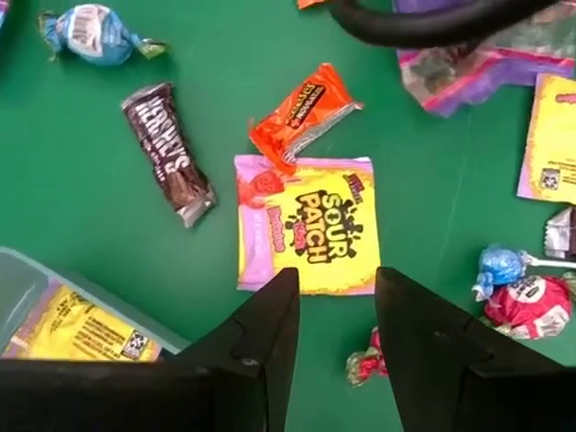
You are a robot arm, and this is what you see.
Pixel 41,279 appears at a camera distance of 203 millimeters.
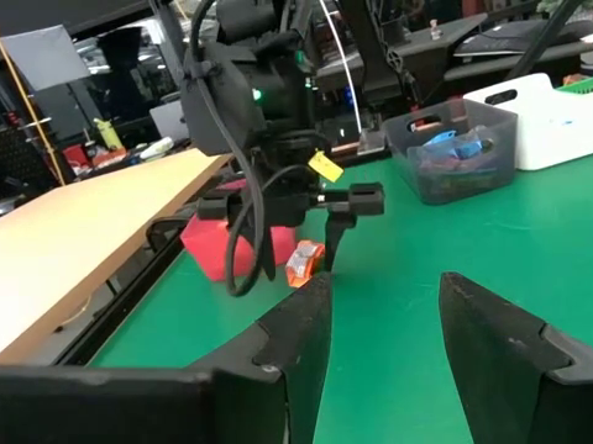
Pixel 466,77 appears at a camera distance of 912 millimeters.
